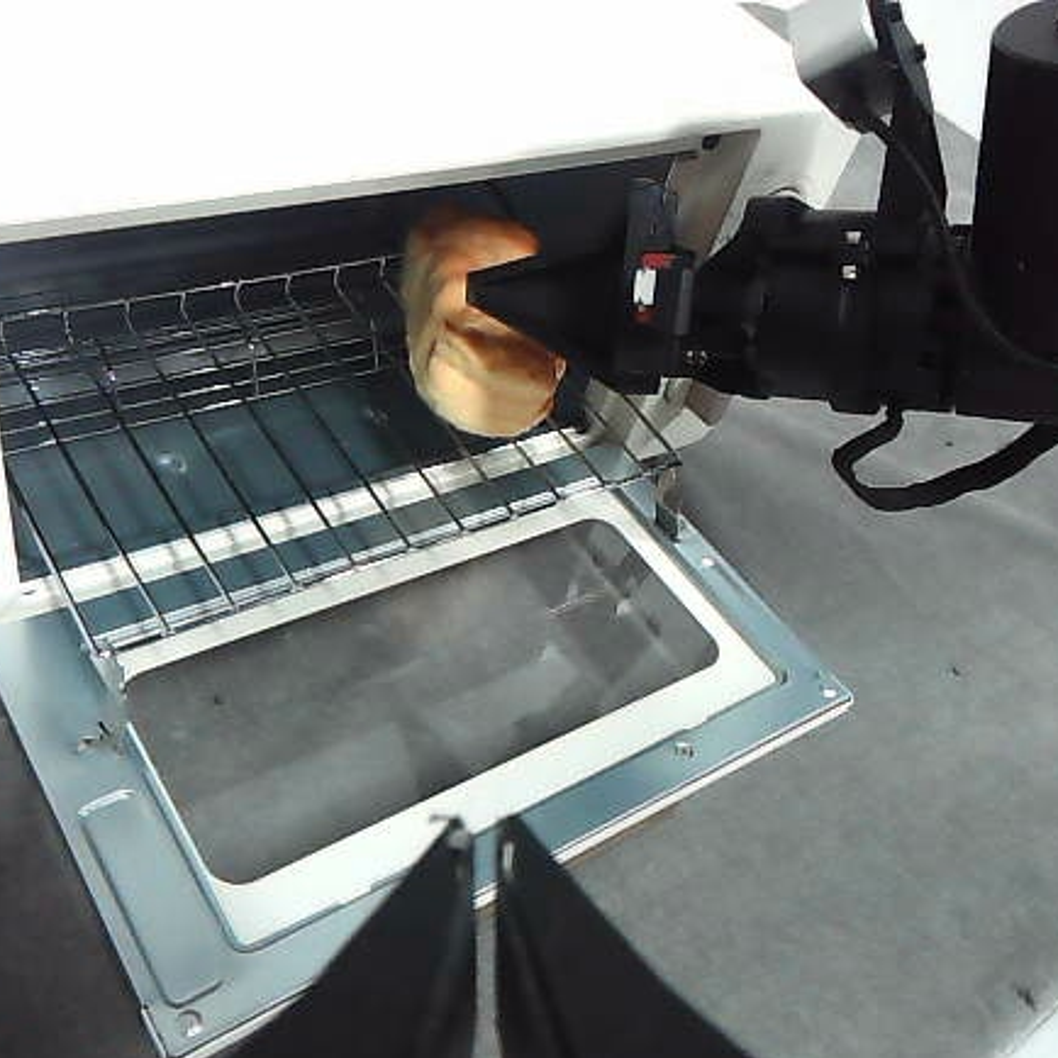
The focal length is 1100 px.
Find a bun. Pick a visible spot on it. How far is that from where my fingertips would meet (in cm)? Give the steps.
Where the fingertips would meet: pixel (495, 852), depth ≈ 12.3 cm
Bun: pixel (461, 342), depth ≈ 40.6 cm
Forward = object depth − fingertip depth = 40.6 − 12.3 = 28.3 cm
Right of the fingertips ≈ -1.0 cm
Down from the fingertips ≈ -11.9 cm
Distance = √(forward² + right² + down²) = √(28.3² + (-1.0)² + (-11.9)²) = 30.7 cm
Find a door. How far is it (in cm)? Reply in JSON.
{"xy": [418, 730], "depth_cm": 43.7}
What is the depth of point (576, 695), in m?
0.467
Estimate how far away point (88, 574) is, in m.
0.392
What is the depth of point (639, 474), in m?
0.503
